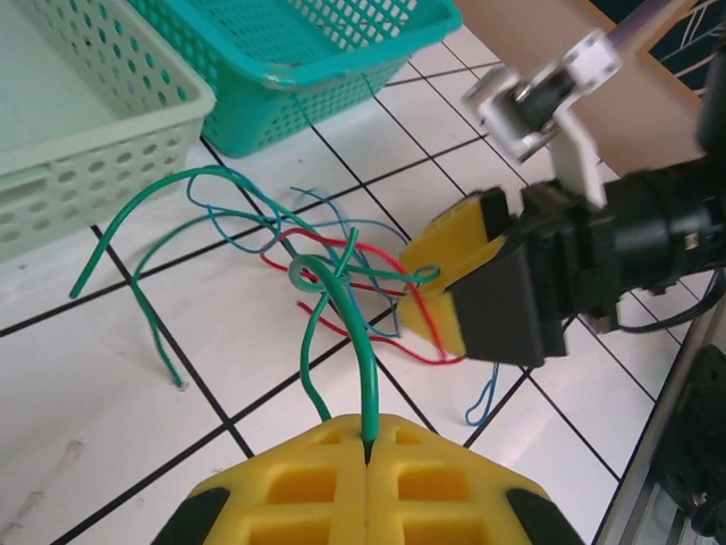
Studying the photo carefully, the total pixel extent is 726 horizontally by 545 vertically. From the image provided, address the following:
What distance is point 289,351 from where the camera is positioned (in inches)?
10.77

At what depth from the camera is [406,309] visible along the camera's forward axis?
0.717ft

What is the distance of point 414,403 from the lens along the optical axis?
28.9 centimetres

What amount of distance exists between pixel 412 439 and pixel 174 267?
0.230 metres

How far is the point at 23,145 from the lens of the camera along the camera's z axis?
270 mm

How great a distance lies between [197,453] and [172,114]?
0.171 meters

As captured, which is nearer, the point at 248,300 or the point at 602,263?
the point at 602,263

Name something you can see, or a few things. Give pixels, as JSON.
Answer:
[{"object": "cables", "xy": [309, 273]}, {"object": "green cable", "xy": [361, 362]}]

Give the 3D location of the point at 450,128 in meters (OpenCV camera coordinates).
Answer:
(0.098, -0.159, 0.487)

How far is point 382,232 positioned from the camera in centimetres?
36.0

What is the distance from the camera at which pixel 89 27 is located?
0.913 ft

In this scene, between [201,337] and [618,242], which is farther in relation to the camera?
[201,337]

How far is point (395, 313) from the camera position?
321 mm

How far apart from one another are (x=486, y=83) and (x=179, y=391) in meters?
0.215

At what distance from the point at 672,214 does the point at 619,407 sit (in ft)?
0.732

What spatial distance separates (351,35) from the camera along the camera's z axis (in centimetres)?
44.4

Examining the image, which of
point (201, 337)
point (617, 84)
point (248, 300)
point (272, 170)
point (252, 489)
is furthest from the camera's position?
point (617, 84)

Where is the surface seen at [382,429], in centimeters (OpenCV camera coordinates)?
(0.4, 2.9, 8.3)
